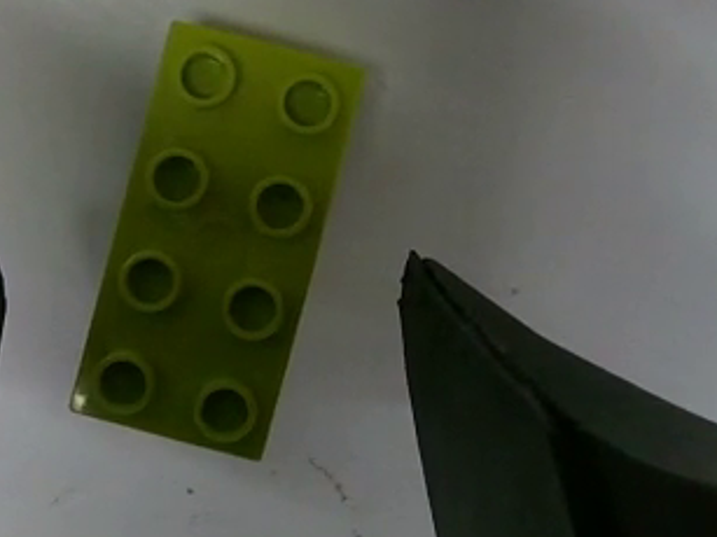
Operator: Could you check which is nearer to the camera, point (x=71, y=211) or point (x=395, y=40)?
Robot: point (x=395, y=40)
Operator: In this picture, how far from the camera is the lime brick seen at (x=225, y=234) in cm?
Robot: 13.9
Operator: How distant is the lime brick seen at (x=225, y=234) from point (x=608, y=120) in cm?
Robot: 6.9
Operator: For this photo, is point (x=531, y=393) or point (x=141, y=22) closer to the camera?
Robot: point (x=531, y=393)
